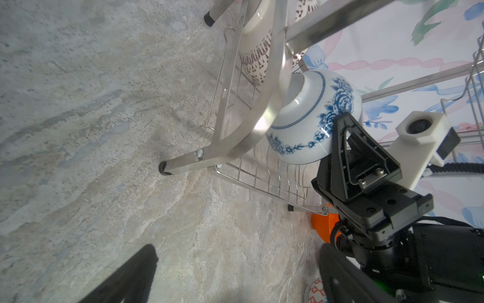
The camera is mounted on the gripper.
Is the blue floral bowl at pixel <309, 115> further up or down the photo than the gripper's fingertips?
In the photo, the blue floral bowl at pixel <309, 115> appears further up.

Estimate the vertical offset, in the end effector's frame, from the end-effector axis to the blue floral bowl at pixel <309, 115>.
It's 4.5 cm up.

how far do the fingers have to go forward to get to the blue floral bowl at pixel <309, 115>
Still 10.2 cm.

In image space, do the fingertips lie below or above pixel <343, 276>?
The fingertips appear above pixel <343, 276> in the photo.

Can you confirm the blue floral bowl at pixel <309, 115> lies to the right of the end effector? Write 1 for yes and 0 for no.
1

